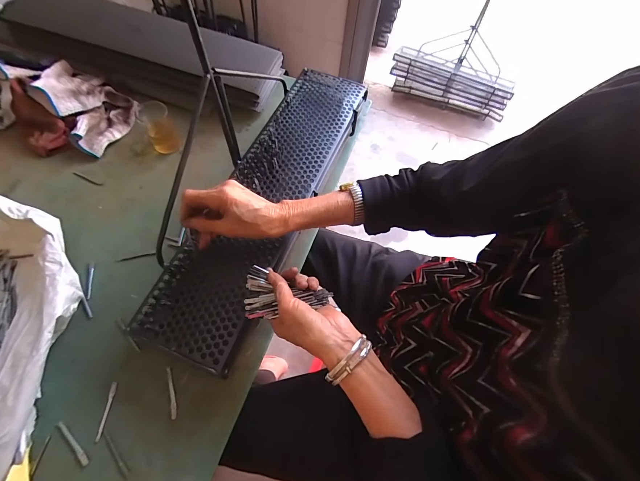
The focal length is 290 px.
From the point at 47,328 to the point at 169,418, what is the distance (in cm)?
19.6

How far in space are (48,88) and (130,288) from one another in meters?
0.432

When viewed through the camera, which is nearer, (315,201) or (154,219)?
(315,201)

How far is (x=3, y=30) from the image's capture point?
2.147 ft

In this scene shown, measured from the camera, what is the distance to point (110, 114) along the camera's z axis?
2.026 ft

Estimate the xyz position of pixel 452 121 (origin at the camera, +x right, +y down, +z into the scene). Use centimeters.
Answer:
(71.8, -64.5, 155.9)

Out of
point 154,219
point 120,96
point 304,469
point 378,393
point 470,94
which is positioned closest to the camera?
point 378,393

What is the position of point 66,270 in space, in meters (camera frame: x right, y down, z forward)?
(-0.371, 0.043, 0.422)

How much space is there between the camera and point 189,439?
0.381 m

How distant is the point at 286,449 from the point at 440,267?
37.2cm

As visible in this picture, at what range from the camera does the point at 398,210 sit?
1.343 feet

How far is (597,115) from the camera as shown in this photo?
19.5cm

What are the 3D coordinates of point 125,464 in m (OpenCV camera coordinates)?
(-0.246, 0.283, 0.364)

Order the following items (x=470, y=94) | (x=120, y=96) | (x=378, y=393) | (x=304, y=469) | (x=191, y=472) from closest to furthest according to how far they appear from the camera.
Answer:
(x=378, y=393) → (x=191, y=472) → (x=304, y=469) → (x=120, y=96) → (x=470, y=94)

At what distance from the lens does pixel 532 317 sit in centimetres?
21.9

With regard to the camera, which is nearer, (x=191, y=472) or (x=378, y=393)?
(x=378, y=393)

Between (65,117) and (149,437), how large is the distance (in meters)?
0.608

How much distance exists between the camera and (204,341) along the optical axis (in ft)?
1.217

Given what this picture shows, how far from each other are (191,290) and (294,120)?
1.162ft

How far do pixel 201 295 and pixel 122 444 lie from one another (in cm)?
21.1

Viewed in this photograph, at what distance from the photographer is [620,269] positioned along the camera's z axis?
0.544ft

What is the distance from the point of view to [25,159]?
56.3 cm

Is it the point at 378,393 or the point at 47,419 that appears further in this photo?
the point at 47,419
